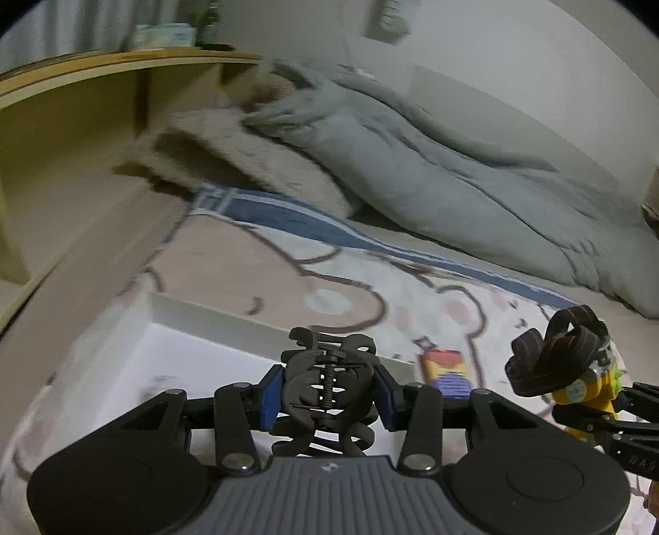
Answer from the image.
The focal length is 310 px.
The distance between the lens and the surface at (190, 87) is 67 centimeters.
The distance between the lens and the surface at (361, 250) is 52 centimeters.
The distance between the lens and the surface at (526, 287) is 59 centimeters.
The distance between the lens and the surface at (549, 125) is 86 centimeters.
The distance between the lens and the surface at (485, 466) is 5 centimeters.
